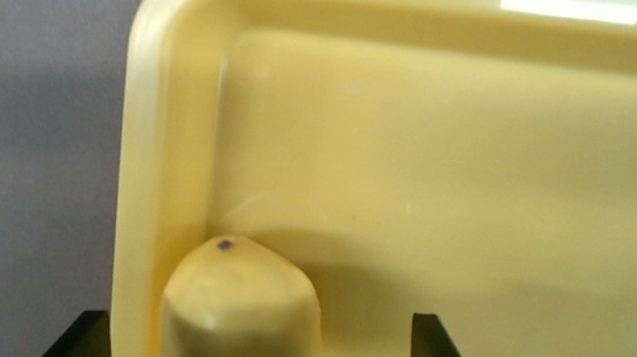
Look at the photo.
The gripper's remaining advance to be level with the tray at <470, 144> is 0.027 m.
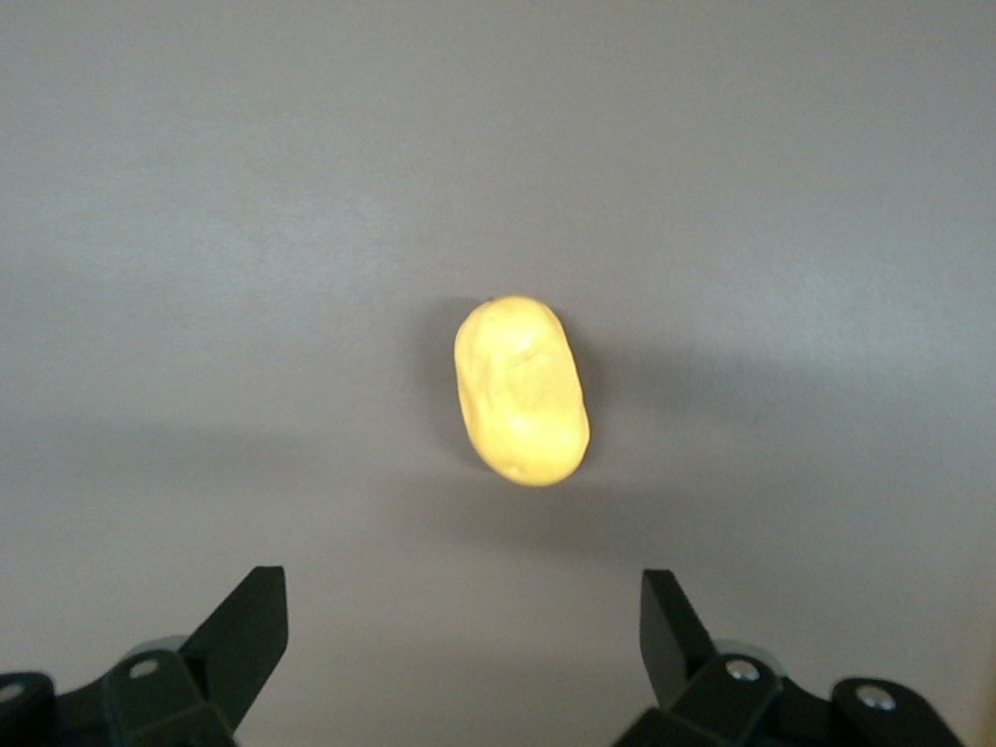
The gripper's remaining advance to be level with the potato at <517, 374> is 0.100 m.
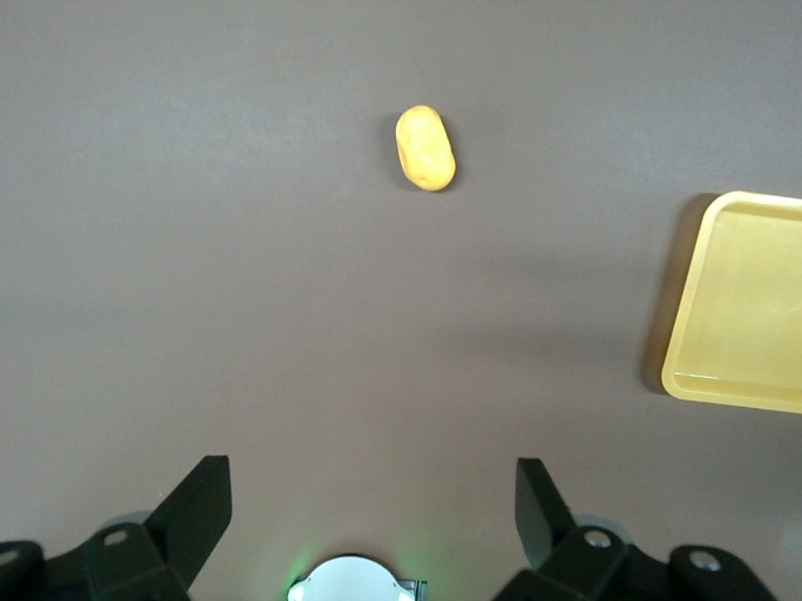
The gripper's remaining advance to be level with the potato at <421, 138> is 0.375 m.
